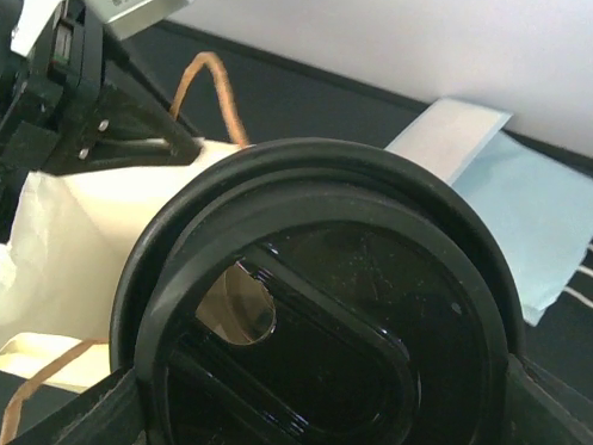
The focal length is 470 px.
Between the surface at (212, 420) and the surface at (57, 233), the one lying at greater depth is the surface at (57, 233).
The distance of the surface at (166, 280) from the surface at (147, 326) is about 9 mm.
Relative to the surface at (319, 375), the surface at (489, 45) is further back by 456 mm.
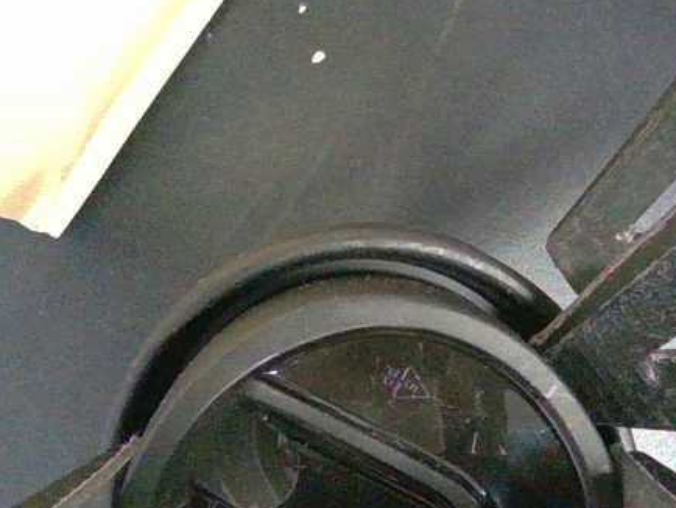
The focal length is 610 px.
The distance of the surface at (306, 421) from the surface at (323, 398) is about 4 mm.
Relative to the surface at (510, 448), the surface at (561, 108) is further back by 114 mm.
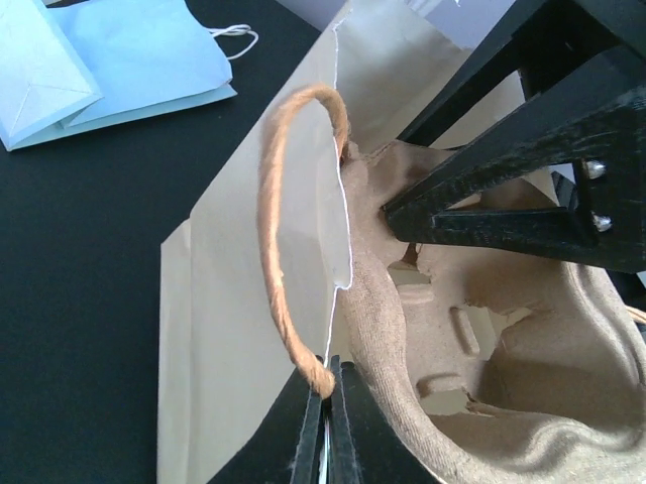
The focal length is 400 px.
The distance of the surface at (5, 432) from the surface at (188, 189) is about 266 mm.
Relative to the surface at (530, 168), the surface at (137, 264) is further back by 278 mm.
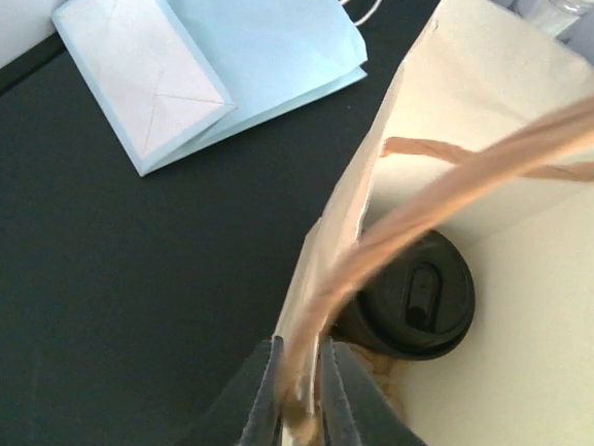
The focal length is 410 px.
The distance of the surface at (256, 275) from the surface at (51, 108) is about 250 mm.
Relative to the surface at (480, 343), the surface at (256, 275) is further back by 117 mm.
